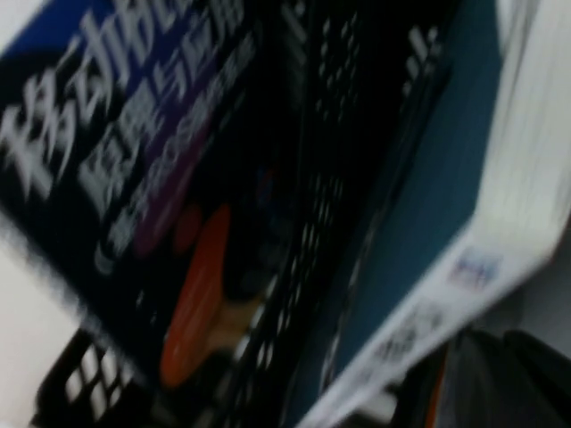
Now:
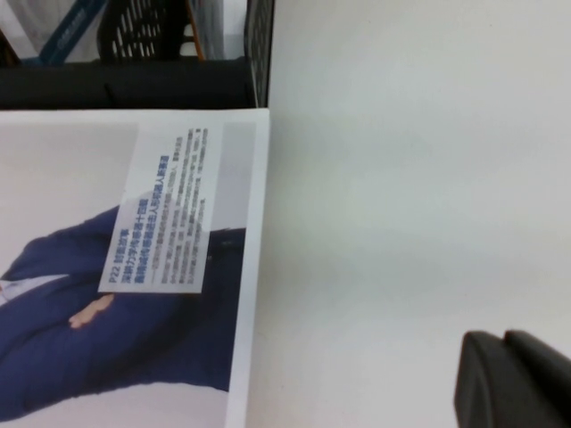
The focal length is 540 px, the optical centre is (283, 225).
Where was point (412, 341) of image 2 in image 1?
out of view
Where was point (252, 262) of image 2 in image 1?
out of view
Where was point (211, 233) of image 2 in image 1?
out of view
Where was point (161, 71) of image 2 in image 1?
out of view
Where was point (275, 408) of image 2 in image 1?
out of view
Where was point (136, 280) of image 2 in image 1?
out of view
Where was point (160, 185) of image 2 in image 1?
out of view
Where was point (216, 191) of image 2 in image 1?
out of view
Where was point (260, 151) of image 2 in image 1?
out of view
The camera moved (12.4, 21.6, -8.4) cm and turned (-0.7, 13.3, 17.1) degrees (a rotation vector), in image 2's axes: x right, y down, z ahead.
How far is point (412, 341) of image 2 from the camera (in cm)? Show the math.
Match in image 1: out of view, so can't triangulate
Estimated depth ≈ 30.7 cm
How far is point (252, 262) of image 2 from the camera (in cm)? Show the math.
Match in image 1: out of view, so can't triangulate
Estimated depth ≈ 26.9 cm
